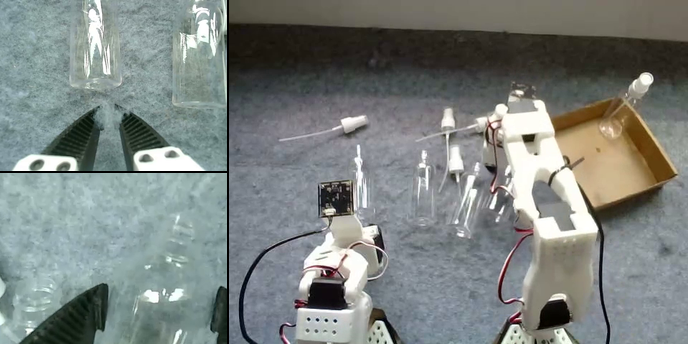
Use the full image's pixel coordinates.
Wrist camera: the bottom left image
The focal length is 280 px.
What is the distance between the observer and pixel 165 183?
11.4cm

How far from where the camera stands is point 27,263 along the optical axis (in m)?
0.137

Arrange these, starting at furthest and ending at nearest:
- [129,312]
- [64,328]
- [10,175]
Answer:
[129,312]
[10,175]
[64,328]

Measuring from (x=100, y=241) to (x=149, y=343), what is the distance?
2.41 inches

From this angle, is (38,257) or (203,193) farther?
(38,257)

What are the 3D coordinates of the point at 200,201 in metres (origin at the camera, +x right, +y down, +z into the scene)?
(0.037, -0.024, 0.116)

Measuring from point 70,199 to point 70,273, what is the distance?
36 mm

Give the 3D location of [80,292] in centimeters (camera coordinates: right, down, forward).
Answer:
(-1.6, 1.6, 14.1)

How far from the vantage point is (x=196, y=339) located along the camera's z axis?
0.146m

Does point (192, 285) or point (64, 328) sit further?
point (192, 285)

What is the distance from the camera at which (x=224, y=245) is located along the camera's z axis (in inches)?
4.86

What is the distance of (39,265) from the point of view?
13.7 cm

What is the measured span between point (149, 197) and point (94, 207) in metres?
0.024

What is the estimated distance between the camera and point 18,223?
129 millimetres

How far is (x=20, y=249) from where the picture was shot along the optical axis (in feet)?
0.440

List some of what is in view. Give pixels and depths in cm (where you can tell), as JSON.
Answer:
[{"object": "clear bottle", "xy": [165, 328]}, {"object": "worktop", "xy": [113, 184], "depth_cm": 11.7}]

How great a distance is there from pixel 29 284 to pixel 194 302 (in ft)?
0.267

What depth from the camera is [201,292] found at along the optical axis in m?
0.135
